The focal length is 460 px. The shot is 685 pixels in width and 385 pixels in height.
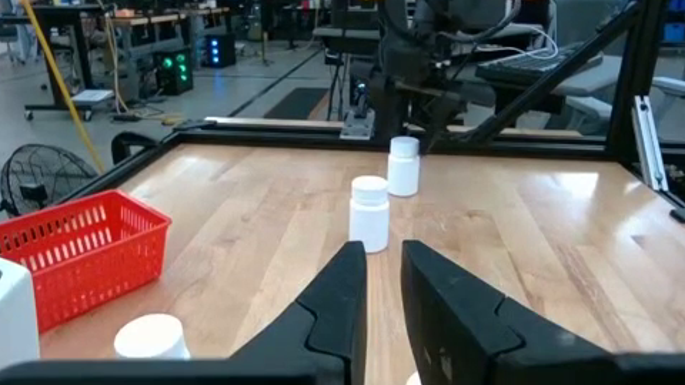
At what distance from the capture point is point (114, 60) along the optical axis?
347.1cm

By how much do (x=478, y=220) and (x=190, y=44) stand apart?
4149mm

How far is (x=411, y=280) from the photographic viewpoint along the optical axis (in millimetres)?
94

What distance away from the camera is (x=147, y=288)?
41.6 centimetres

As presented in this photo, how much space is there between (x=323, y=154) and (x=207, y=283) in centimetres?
37.3

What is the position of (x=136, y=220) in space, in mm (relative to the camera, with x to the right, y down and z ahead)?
(-199, 27, 442)

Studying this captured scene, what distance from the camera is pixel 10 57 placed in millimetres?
4874

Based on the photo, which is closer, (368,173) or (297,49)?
(368,173)

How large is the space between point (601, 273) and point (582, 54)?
1.376 ft

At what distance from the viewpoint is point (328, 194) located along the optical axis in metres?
0.610

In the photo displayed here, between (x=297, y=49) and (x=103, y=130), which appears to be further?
(x=297, y=49)

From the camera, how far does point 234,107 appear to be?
3320 mm

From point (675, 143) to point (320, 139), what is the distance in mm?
576

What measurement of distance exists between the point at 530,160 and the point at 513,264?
336mm

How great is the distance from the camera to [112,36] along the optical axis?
11.137 ft

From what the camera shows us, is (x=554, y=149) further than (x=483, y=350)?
Yes

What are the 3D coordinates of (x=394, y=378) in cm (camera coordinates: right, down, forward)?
(3.6, 12.9, 32.4)

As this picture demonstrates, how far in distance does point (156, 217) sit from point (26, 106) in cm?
415.7

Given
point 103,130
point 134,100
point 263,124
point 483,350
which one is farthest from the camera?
point 134,100

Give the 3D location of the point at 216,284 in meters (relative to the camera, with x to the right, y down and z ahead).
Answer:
(-0.116, 0.084, 0.424)

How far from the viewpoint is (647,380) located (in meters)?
0.036

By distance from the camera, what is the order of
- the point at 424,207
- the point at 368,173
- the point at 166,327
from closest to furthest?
1. the point at 166,327
2. the point at 424,207
3. the point at 368,173

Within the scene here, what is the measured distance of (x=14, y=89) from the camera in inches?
173.63
